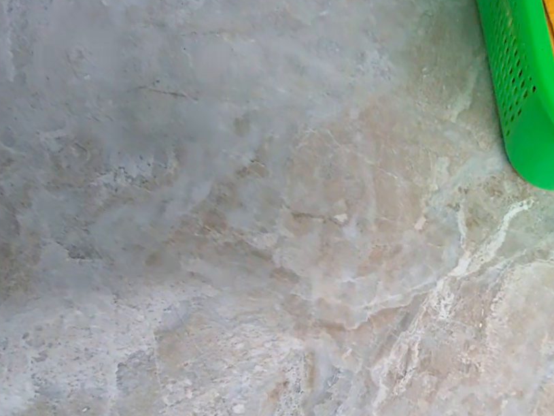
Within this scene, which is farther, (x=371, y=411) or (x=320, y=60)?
(x=320, y=60)

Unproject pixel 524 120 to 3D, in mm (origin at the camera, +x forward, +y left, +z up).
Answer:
(285, -165, 58)

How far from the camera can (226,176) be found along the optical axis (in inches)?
11.80

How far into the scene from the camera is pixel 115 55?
324mm

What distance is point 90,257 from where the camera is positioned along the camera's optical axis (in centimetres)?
27.8

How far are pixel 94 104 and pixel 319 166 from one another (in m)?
0.127

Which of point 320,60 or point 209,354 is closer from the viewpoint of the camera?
point 209,354

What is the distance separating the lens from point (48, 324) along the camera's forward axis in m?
0.266

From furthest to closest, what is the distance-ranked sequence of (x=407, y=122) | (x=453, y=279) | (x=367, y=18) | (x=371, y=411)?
(x=367, y=18), (x=407, y=122), (x=453, y=279), (x=371, y=411)

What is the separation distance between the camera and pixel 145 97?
12.40 inches

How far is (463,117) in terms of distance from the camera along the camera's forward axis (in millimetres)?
330

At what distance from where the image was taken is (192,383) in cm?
25.7

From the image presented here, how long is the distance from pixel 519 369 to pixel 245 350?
0.175 metres

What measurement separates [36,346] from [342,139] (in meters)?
0.198

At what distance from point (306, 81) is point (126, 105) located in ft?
0.351

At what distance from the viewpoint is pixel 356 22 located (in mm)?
353

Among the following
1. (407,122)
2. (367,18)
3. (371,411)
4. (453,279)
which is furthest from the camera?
(367,18)

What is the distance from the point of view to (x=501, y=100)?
0.315 metres

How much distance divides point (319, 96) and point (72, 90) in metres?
0.138

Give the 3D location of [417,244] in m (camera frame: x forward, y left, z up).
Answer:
(0.292, -0.092, -0.021)

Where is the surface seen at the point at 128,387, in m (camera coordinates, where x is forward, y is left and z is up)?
(0.257, 0.071, -0.087)

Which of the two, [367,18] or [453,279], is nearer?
[453,279]
